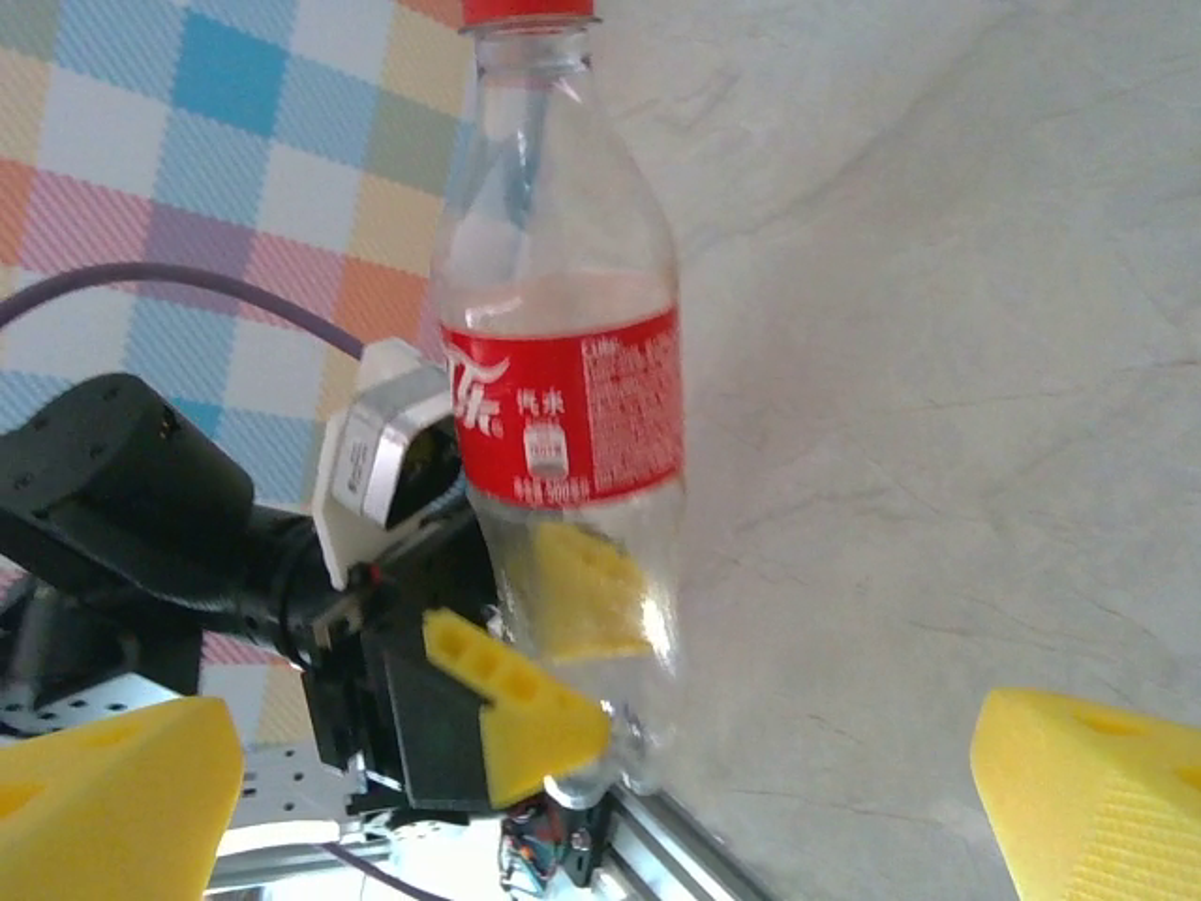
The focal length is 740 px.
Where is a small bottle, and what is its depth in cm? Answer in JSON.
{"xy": [556, 273], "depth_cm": 16.6}
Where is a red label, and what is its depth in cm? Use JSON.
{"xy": [569, 421], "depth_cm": 17.5}
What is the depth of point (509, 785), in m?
0.210
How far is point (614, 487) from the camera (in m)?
0.183
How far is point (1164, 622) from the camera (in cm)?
24.9
